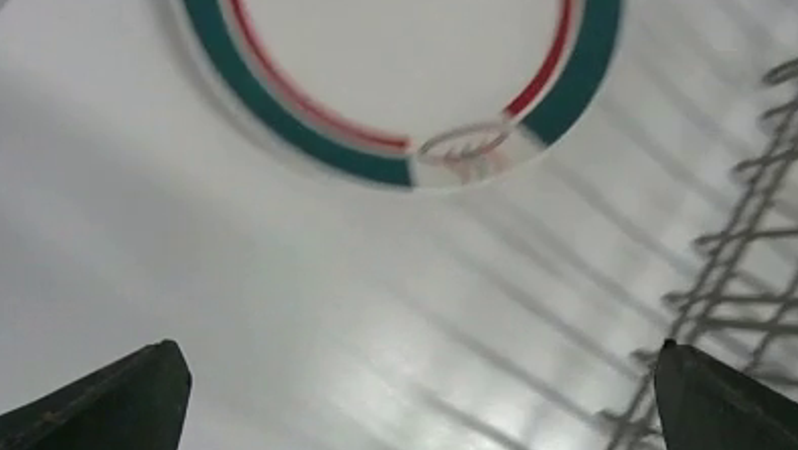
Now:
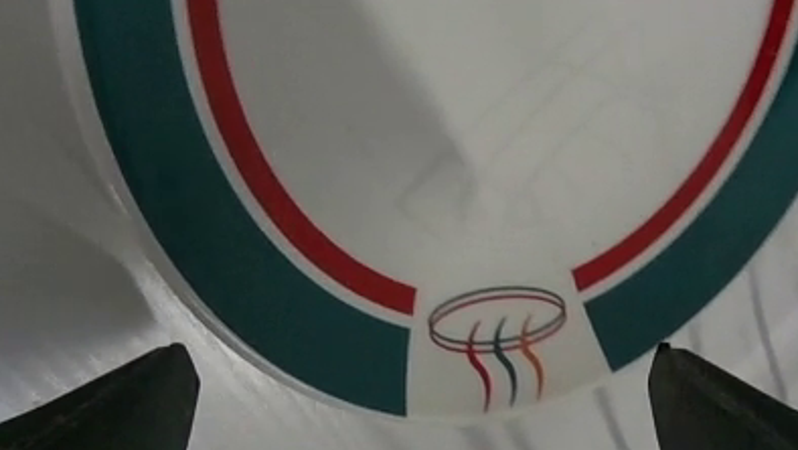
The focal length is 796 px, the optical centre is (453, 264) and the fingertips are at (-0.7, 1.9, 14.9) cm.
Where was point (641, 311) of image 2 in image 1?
[554, 115]
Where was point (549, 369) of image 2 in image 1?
[501, 158]
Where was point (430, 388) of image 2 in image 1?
[425, 179]
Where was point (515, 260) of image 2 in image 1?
[465, 113]
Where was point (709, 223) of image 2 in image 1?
[580, 58]
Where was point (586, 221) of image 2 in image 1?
[501, 85]
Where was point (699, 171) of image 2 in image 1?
[559, 38]
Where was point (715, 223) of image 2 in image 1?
[584, 56]
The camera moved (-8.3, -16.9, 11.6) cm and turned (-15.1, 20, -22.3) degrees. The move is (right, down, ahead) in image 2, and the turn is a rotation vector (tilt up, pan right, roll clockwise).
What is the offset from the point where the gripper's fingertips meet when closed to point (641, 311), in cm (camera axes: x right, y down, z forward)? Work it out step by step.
In image 1: (554, 115)
Lens distortion: small
With the camera's turn undone = (554, 115) rotated by (15.1, -20, 22.3) degrees = (373, -117)
Parallax in y = -117 − 311 = -428 px
Pixels from centre = -117 − 264 = -381 px
Depth = (focal length × move down − pixels from centre × move ahead) / parallax = (796 × (-16.9) − (-381) × 11.6) / (-428) = (-13452.4 − (-4419.6)) / (-428) = -9032.8 / (-428) = 21.1 cm
Right of the camera = (x − centre x) × depth / focal length = (641 − 453) × 21.1 / 796 = 5.0 cm
Down from the camera = (y − centre y) × depth / focal length = (311 − 264) × 21.1 / 796 = 1.2 cm
From the fingertips = (right, down, depth) − fingertips = (5.0, 1.2, 21.1) − (-0.7, 1.9, 14.9) = (5.7, -0.7, 6.2) cm
Between the fingers? no
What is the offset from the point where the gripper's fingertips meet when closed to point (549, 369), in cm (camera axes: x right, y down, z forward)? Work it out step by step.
In image 1: (501, 158)
Lens distortion: small
With the camera's turn undone = (501, 158) rotated by (15.1, -20, 22.3) degrees = (301, -100)
Parallax in y = -100 − 369 = -469 px
Pixels from centre = -100 − 264 = -364 px
Depth = (focal length × move down − pixels from centre × move ahead) / parallax = (796 × (-16.9) − (-364) × 11.6) / (-469) = (-13452.4 − (-4222.4)) / (-469) = -9230 / (-469) = 19.7 cm
Right of the camera = (x − centre x) × depth / focal length = (549 − 453) × 19.7 / 796 = 2.4 cm
Down from the camera = (y − centre y) × depth / focal length = (369 − 264) × 19.7 / 796 = 2.6 cm
From the fingertips = (right, down, depth) − fingertips = (2.4, 2.6, 19.7) − (-0.7, 1.9, 14.9) = (3.1, 0.7, 4.8) cm
Between the fingers? no
